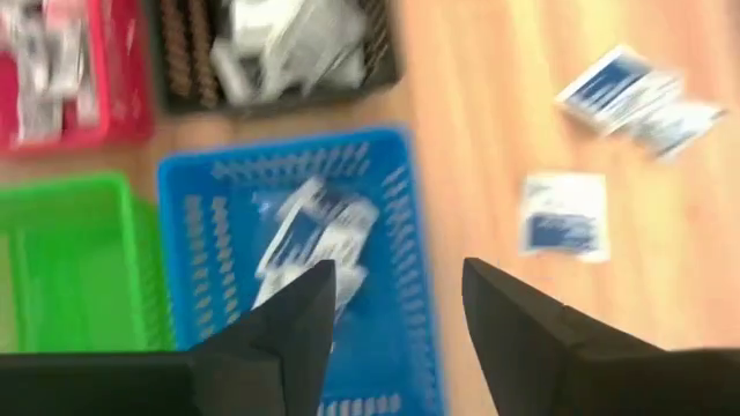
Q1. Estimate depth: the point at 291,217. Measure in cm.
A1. 20.8

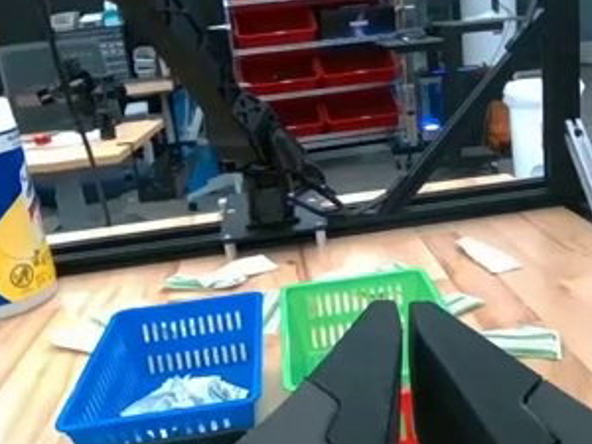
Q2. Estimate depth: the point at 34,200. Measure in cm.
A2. 67.3

